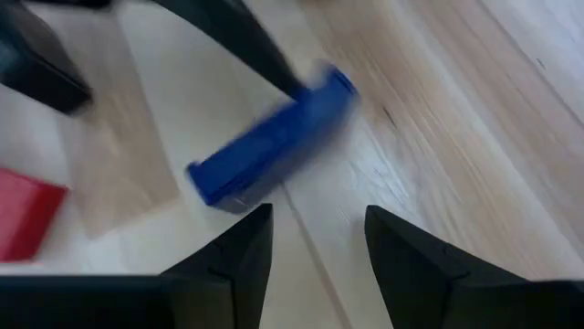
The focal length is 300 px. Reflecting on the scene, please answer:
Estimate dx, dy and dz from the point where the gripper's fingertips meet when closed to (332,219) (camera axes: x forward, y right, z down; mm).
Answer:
(12, 6, 3)

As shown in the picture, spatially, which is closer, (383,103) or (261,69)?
(261,69)

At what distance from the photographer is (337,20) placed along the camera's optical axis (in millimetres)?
144

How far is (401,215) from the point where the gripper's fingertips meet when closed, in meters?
0.035

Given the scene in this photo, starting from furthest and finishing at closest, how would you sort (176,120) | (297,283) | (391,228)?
(176,120) > (297,283) > (391,228)

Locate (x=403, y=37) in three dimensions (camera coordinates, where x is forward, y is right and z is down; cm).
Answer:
(13.9, 5.2, -6.1)

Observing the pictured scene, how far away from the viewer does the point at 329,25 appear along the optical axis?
14.4 centimetres

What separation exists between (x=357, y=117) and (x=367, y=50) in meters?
0.034

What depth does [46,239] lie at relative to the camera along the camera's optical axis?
0.131 meters

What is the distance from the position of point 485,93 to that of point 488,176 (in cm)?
3.7

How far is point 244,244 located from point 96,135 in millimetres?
113

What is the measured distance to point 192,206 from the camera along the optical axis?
5.07 inches

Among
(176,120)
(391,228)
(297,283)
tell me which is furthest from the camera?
(176,120)

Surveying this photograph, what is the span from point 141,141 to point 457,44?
153 millimetres

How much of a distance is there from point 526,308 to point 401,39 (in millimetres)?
127

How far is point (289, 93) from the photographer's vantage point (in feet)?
0.345

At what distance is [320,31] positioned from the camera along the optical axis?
144 millimetres

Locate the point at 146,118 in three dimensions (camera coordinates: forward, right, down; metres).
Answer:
(0.142, -0.070, -0.023)

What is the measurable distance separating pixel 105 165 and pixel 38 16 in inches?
3.59

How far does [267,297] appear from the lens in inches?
4.60

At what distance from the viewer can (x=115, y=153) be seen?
139 mm

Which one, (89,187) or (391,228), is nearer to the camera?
(391,228)

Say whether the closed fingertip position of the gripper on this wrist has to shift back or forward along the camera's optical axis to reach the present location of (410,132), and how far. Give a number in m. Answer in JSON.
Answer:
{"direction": "forward", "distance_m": 0.018}

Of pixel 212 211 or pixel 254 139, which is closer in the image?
pixel 254 139

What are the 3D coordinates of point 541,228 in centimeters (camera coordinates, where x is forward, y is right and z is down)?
(11.3, 9.6, 2.4)

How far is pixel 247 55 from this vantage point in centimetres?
9.9

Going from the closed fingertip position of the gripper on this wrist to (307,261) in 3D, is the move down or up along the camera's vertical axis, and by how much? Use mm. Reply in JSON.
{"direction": "down", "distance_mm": 20}
